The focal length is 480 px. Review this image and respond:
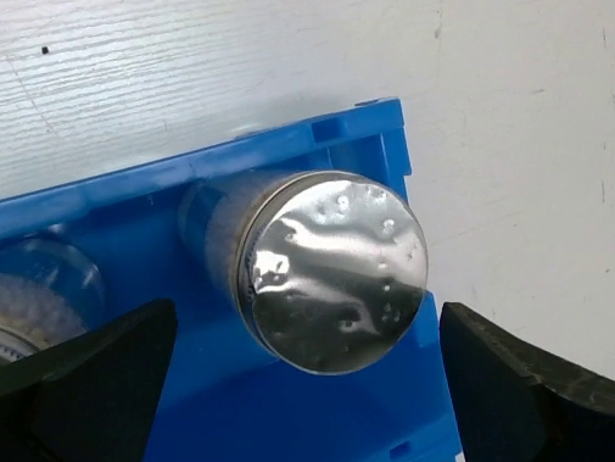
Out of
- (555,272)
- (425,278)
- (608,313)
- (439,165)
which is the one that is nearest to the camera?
(425,278)

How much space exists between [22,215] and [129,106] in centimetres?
12.4

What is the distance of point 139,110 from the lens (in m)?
0.251

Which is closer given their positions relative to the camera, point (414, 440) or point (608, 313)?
point (414, 440)

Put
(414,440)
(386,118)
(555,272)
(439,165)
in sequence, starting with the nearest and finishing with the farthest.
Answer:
(386,118) → (414,440) → (439,165) → (555,272)

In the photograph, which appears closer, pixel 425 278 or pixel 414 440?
pixel 425 278

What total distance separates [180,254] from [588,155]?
0.320 metres

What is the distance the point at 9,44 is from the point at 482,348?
0.794 ft

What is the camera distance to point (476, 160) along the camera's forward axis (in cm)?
33.3

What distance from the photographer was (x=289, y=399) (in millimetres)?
261

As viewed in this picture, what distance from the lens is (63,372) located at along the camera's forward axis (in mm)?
89

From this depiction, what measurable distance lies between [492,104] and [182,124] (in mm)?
211

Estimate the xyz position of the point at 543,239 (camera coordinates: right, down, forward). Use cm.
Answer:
(18.5, 0.7, 36.8)

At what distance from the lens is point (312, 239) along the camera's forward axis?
0.131 metres

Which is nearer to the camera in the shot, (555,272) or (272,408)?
(272,408)

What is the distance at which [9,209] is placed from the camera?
0.454 ft

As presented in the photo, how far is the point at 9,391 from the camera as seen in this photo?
7.7 cm

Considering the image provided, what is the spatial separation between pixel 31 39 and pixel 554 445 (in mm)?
261

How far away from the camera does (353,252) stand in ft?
0.442

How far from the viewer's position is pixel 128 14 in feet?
0.799

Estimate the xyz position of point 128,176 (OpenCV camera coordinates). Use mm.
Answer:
(-55, -17, 150)

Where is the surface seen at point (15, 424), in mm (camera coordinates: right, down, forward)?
(-46, 31, 75)

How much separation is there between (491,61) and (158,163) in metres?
0.261
